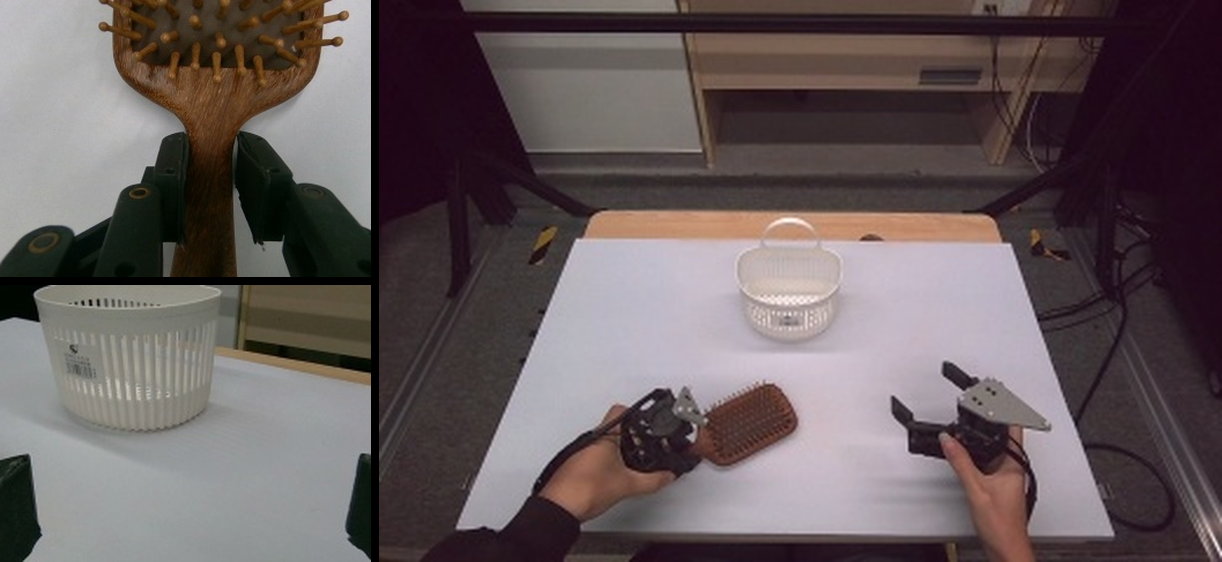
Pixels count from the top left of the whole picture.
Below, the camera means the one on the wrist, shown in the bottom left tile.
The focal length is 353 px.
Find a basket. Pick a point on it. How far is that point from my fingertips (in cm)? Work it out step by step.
Where the fingertips would meet: pixel (188, 467), depth ≈ 11.2 cm
Basket: pixel (135, 374), depth ≈ 27.1 cm
Forward = object depth - fingertip depth = 27.1 - 11.2 = 15.9 cm
Right of the fingertips ≈ -2.9 cm
Down from the fingertips ≈ -6.2 cm
Distance = sqrt(forward^2 + right^2 + down^2) = sqrt(15.9^2 + (-2.9)^2 + (-6.2)^2) = 17.3 cm
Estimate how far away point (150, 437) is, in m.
0.29
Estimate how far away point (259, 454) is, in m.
0.27
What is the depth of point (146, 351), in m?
0.26
